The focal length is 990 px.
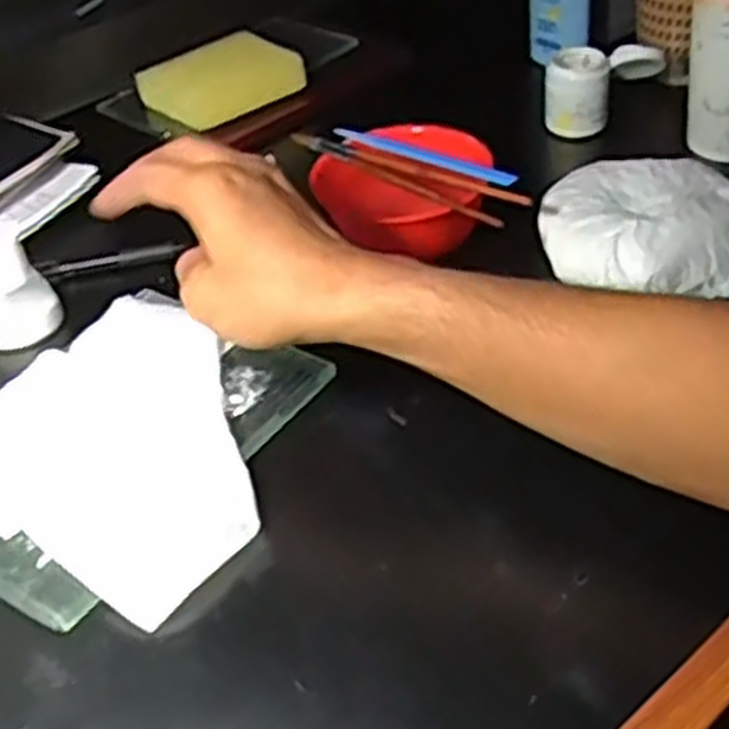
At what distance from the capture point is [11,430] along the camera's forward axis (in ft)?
1.75

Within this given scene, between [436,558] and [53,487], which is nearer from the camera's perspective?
[436,558]

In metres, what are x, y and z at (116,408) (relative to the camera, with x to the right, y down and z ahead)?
(-0.132, 0.024, 0.540)

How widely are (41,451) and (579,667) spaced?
0.30 m

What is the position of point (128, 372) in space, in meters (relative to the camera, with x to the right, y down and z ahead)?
(-0.128, 0.005, 0.555)

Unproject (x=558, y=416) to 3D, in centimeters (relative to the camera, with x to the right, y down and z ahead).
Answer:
(8.2, 2.2, 41.3)

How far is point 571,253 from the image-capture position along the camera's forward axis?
570mm

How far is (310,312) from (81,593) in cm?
16.4

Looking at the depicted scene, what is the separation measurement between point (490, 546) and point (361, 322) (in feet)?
0.39

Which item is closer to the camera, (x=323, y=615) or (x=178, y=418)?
(x=323, y=615)

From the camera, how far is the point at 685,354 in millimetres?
370

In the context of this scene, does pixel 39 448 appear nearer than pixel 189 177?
No

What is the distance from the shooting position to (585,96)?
0.70m

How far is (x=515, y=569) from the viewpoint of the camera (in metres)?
0.44

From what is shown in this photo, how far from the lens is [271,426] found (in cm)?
52.6

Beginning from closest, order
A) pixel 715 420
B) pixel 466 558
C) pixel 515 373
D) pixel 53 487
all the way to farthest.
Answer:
1. pixel 715 420
2. pixel 515 373
3. pixel 466 558
4. pixel 53 487

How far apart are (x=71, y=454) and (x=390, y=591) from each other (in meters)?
0.19

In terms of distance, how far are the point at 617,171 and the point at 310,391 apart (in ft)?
0.80

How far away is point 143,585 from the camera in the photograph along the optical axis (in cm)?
44.7

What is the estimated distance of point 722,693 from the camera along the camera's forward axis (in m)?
0.37

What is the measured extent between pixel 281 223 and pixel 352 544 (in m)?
0.15

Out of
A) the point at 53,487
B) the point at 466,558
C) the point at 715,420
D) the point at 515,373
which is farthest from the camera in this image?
the point at 53,487

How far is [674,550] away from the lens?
45.9 centimetres
